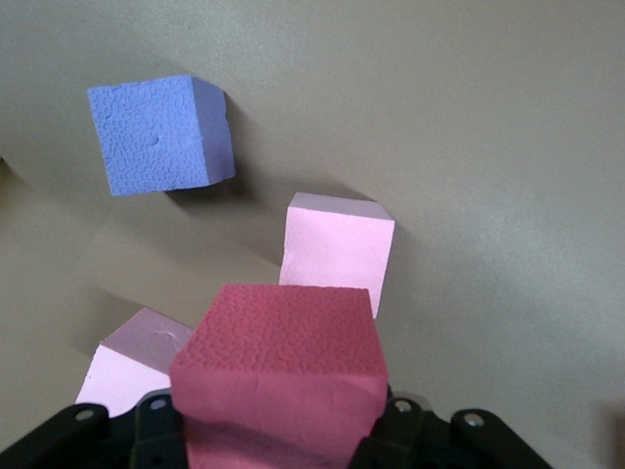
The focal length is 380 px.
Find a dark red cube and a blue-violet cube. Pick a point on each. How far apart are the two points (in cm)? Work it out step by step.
Dark red cube: at (283, 370), depth ~ 10.0 cm
Blue-violet cube: at (160, 134), depth ~ 20.5 cm
Difference in the image plane ~ 11.9 cm
Depth difference = 20.5 - 10.0 = 10.5 cm
Straight-line distance = sqrt(difference in the image plane**2 + depth difference**2) = sqrt(11.9**2 + 10.5**2) = 15.9 cm
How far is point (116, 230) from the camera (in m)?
0.282
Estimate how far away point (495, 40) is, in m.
0.241
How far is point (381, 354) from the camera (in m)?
0.108
